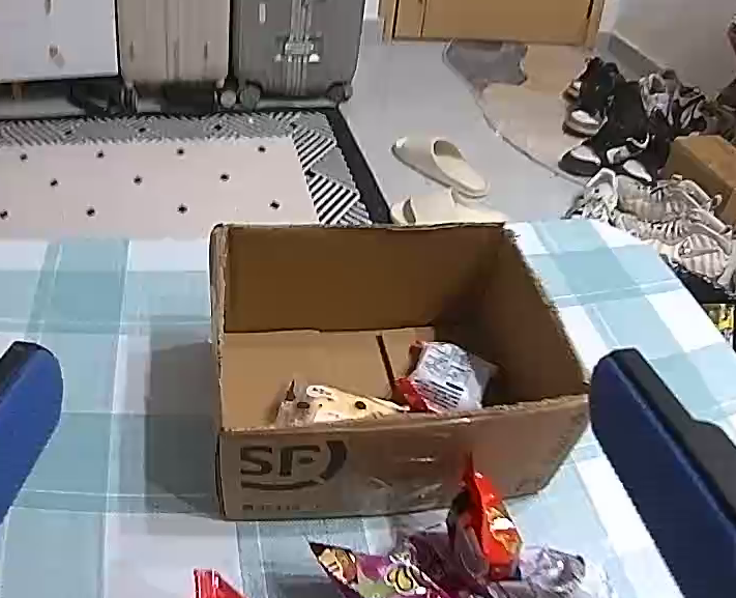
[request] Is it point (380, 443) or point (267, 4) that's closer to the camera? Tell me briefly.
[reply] That would be point (380, 443).
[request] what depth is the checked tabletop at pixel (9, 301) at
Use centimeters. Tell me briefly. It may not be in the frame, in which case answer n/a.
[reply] The depth is 56.1 centimetres.
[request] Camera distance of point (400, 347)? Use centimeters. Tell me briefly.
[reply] Estimated at 58.9 centimetres.
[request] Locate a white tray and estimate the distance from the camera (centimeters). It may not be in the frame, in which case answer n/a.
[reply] n/a
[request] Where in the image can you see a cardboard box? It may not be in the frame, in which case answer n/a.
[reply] (393, 452)
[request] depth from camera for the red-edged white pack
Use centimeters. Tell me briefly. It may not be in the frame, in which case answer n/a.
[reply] 52.7 centimetres or so.
